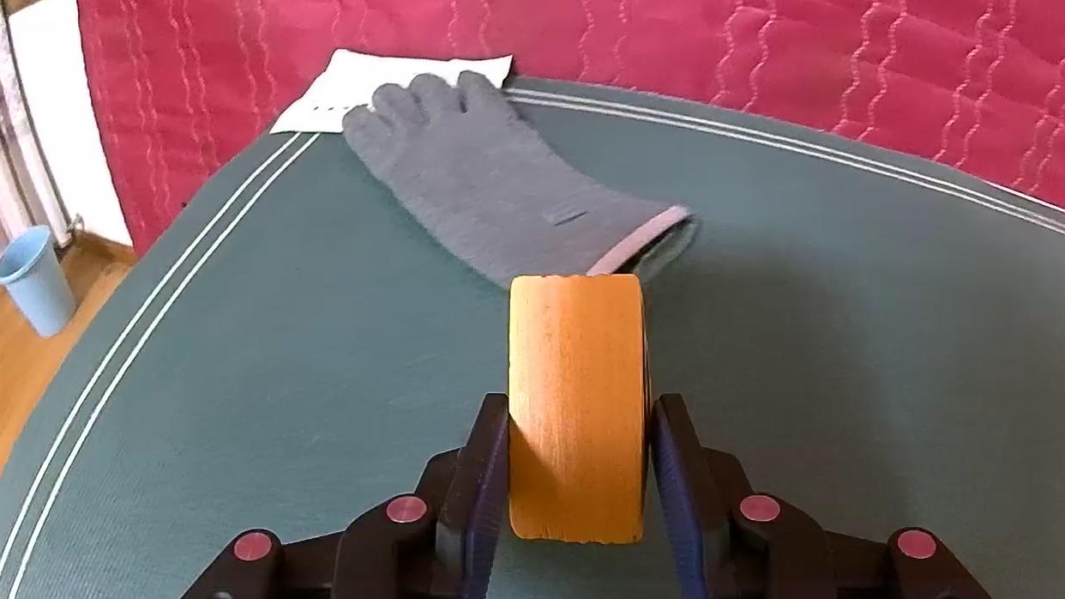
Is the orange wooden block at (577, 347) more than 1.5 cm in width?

yes

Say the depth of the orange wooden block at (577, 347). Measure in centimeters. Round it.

It's roughly 11 cm from the lens.

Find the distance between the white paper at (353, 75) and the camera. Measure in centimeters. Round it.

That's 33 cm.

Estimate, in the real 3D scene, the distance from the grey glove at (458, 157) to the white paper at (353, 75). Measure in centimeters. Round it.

I'd say 16 cm.

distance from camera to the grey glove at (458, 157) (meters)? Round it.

Its depth is about 0.25 m.

